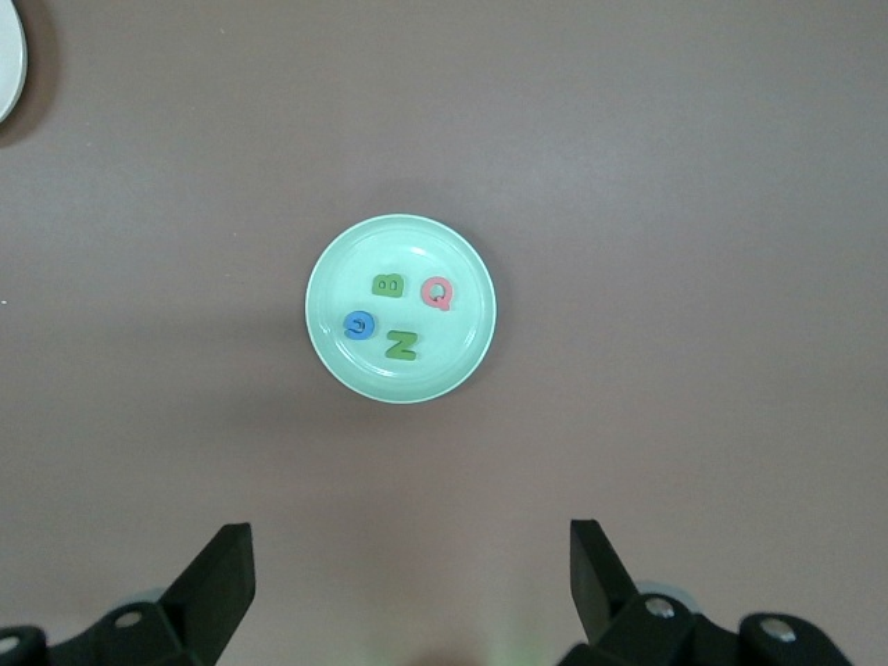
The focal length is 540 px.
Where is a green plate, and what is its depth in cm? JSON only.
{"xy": [403, 385], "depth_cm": 58.4}
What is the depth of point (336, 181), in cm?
56.1
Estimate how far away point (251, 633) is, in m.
0.660
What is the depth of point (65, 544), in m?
0.644
